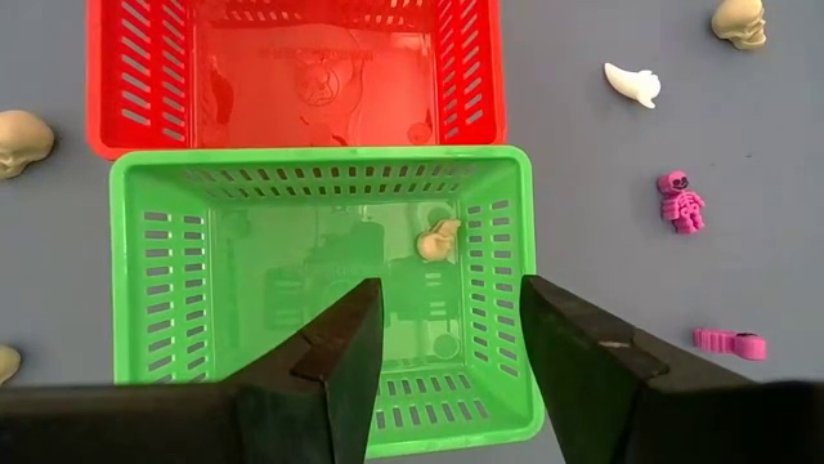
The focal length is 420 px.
if the hand moves 2 in straight ahead, does it still fall short of the cream trinket
Yes
So if I just push forward from here, do I pass within 0.3 in of the cream trinket?
No
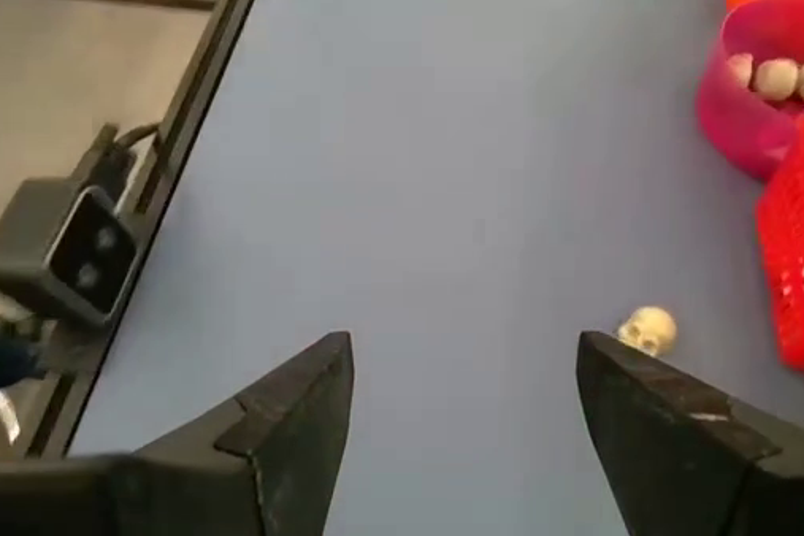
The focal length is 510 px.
if the hand moves 7.5 in straight ahead, does it still fall short of the skull
No
